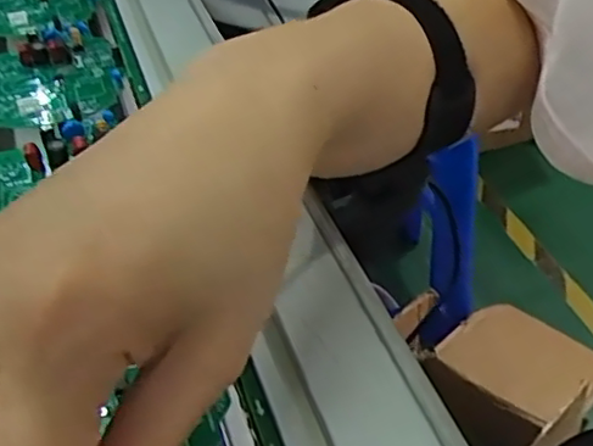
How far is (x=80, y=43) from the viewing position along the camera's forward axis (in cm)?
40.3

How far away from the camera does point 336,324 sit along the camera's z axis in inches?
9.32

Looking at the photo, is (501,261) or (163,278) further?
(501,261)

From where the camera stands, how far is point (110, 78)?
0.372 meters

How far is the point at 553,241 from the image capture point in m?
1.315

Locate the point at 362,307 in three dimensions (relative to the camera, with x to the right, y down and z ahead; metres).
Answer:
(0.022, 0.028, 0.243)

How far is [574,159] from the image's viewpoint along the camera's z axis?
318 mm

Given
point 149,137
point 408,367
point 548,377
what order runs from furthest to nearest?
point 548,377
point 408,367
point 149,137

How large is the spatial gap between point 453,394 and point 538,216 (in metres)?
0.493

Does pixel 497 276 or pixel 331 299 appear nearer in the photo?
pixel 331 299

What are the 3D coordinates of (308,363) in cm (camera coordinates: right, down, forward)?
(0.4, 4.4, 22.5)

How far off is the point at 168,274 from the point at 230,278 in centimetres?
1.9

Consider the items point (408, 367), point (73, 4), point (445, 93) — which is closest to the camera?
point (408, 367)

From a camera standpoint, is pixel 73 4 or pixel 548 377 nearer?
pixel 73 4

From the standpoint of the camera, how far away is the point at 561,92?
298 millimetres

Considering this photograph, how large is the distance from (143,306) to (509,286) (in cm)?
125.2

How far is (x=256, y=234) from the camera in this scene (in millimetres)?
175

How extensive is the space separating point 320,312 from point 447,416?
0.178ft

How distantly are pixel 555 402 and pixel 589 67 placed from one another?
0.745 m

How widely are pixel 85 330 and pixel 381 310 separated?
123mm

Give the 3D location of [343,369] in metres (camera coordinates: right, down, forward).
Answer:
(0.015, 0.045, 0.223)

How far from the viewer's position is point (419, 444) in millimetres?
202

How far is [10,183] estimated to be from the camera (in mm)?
314
